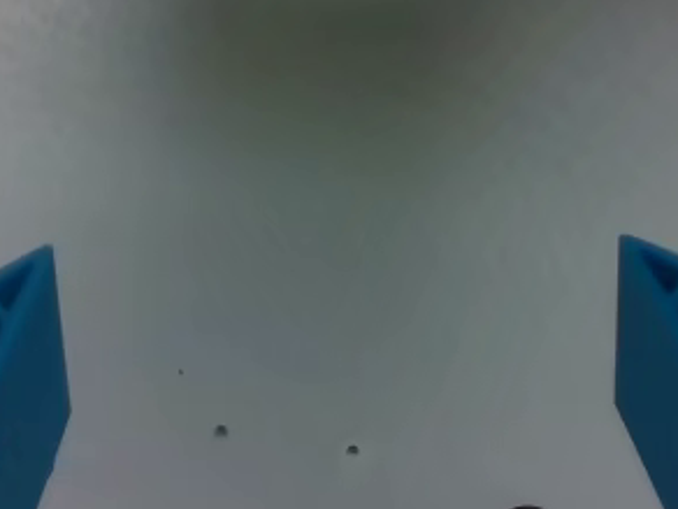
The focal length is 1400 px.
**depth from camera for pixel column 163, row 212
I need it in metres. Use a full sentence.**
The depth of pixel column 163, row 212 is 0.332 metres.

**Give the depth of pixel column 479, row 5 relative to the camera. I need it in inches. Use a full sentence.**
The estimated depth of pixel column 479, row 5 from the camera is 12.1 inches.

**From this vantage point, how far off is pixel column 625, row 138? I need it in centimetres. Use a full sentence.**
The camera is separated from pixel column 625, row 138 by 32.5 centimetres.

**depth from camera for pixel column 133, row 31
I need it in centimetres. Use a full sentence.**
The camera sees pixel column 133, row 31 at a depth of 30.9 centimetres.

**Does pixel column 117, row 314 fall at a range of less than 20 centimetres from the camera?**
No.

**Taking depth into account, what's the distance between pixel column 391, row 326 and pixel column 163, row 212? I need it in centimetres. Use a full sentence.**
Pixel column 391, row 326 and pixel column 163, row 212 sit about 6.3 centimetres from each other.

